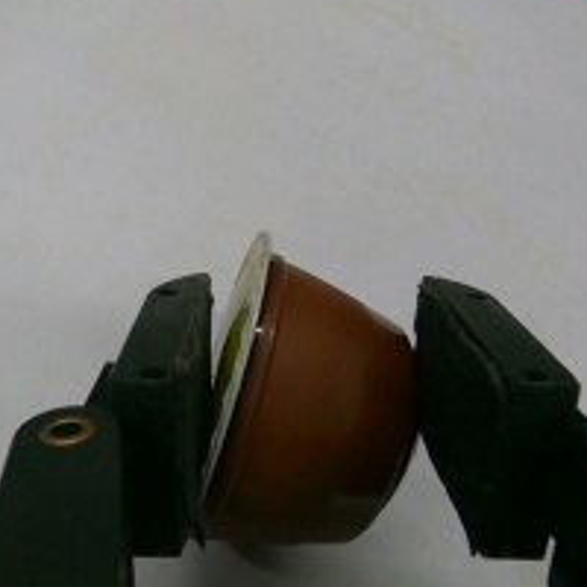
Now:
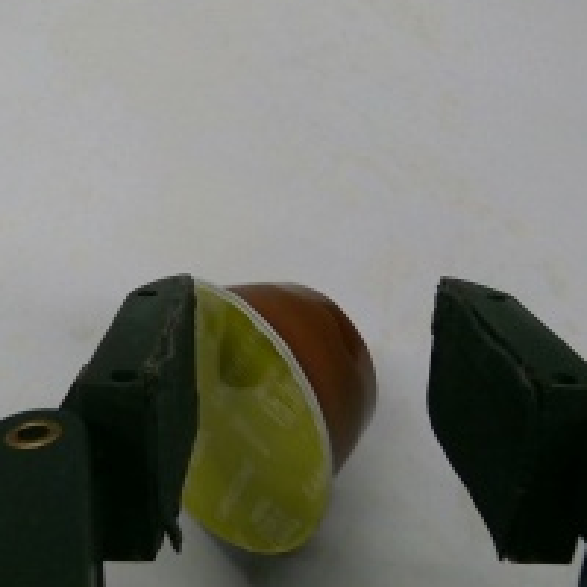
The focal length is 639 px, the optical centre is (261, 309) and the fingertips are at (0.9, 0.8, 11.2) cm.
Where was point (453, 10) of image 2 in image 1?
[487, 35]
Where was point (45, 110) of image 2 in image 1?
[80, 127]
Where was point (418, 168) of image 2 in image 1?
[456, 196]
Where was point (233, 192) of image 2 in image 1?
[270, 215]
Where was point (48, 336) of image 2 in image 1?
[80, 356]
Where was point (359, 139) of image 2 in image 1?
[396, 165]
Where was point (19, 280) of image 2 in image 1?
[52, 300]
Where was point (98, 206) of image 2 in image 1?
[134, 227]
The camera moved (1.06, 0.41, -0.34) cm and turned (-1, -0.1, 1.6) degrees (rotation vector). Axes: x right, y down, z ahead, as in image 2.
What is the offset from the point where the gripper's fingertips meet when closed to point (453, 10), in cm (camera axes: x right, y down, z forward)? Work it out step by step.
Match in image 1: (487, 35)
Lens distortion: small
Corrected for the turn = (487, 35) rotated by (1, 0.1, -1.6) degrees = (482, 15)
Disparity in x = 482 - 453 = 29 px
Pixels from centre = 482 - 261 = 221 px
Depth = (focal length × move right - pixels from centre × move ahead) / disparity = (639 × 1.06 - 221 × (-0.34)) / 29 = (677.34 - (-75.14)) / 29 = 752.48 / 29 = 25.9 cm
Right of the camera = (x - centre x) × depth / focal length = (453 - 261) × 25.9 / 639 = 7.8 cm
Down from the camera = (y - centre y) × depth / focal length = (10 - 309) × 25.9 / 639 = -12.1 cm
From the fingertips = (right, down, depth) - fingertips = (7.8, -12.1, 25.9) - (0.9, 0.8, 11.2) = (6.9, -12.9, 14.7) cm
Would the fingertips close on that exact spot? no
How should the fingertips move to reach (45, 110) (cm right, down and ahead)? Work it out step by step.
Match in image 1: (80, 127)
Lens distortion: small
Corrected for the turn = (80, 127) rotated by (1, 0.1, -1.6) degrees = (75, 120)
Disparity in x = 75 - 45 = 30 px
Pixels from centre = 75 - 261 = -186 px
Depth = (focal length × move right - pixels from centre × move ahead) / disparity = (639 × 1.06 - (-186) × (-0.34)) / 30 = (677.34 - 63.24) / 30 = 614.1 / 30 = 20.5 cm
Right of the camera = (x - centre x) × depth / focal length = (45 - 261) × 20.5 / 639 = -6.9 cm
Down from the camera = (y - centre y) × depth / focal length = (110 - 309) × 20.5 / 639 = -6.4 cm
From the fingertips = (right, down, depth) - fingertips = (-6.9, -6.4, 20.5) - (0.9, 0.8, 11.2) = (-7.8, -7.2, 9.3) cm
Would the fingertips close on that exact spot? no
